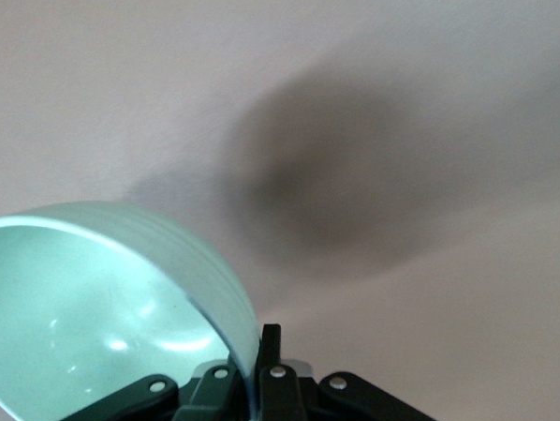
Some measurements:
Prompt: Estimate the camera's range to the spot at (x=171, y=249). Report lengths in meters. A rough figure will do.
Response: 0.12m.

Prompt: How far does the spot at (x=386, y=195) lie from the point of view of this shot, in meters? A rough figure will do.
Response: 0.23m.

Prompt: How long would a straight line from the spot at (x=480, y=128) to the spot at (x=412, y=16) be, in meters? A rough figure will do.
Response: 0.07m.

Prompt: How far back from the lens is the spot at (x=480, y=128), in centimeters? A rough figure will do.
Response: 20cm.

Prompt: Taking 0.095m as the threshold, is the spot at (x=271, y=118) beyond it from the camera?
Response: Yes.

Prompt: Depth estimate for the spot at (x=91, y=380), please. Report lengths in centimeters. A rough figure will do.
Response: 18cm.

